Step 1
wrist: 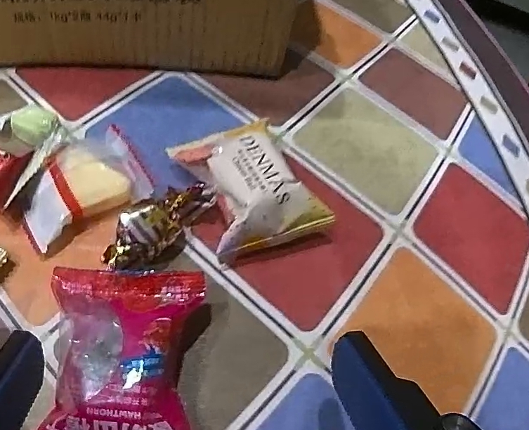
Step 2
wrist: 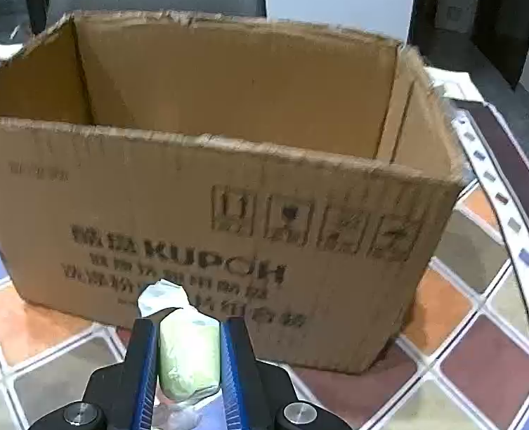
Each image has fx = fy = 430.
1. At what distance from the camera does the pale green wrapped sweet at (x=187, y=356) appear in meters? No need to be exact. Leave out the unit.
0.10
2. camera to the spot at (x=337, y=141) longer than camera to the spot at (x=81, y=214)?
yes
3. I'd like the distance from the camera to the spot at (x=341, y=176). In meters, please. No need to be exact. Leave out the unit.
0.15
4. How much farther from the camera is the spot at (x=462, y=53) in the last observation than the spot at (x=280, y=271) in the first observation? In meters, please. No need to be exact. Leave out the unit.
2.55
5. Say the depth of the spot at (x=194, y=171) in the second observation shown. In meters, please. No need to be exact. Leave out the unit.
0.16
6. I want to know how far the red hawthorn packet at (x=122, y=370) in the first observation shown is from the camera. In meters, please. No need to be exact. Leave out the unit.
0.12
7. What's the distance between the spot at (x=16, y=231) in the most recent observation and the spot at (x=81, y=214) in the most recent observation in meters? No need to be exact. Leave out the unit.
0.05
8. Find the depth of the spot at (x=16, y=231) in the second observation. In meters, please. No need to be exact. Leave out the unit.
0.20
